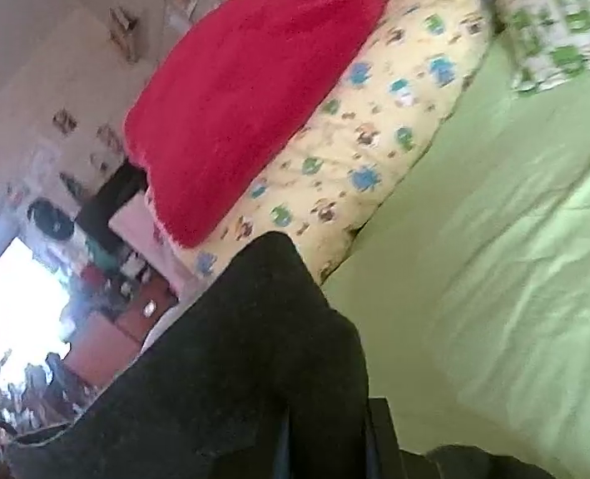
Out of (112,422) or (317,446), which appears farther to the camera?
(112,422)

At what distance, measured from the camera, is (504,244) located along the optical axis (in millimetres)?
364

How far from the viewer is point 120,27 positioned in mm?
2577

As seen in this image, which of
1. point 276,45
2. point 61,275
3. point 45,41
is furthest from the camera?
point 61,275

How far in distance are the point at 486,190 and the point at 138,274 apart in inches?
98.96

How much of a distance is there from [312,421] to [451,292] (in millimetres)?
297

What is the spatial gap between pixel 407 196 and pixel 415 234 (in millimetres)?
86

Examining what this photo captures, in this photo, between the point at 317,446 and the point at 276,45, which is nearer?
the point at 317,446

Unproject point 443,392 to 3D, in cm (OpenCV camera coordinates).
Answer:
(9.7, 10.0, 31.7)

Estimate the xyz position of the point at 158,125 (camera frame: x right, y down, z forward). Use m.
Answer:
(-0.180, -0.151, 0.650)

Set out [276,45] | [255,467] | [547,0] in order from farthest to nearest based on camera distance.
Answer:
1. [276,45]
2. [547,0]
3. [255,467]

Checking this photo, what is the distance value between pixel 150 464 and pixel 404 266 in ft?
1.209

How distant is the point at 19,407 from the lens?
4.004 metres

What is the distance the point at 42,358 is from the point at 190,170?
4.213 meters

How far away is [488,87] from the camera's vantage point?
0.557 meters

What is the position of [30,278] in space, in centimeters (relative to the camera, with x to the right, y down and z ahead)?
(-237.2, 30.7, 414.4)

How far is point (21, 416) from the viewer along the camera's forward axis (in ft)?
13.058

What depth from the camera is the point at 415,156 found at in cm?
59.5

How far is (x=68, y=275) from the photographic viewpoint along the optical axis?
2.938 meters

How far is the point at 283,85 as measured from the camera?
0.596 m

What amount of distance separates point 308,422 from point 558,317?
227mm

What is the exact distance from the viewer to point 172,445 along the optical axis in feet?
0.411

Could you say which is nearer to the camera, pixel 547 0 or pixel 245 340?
pixel 245 340
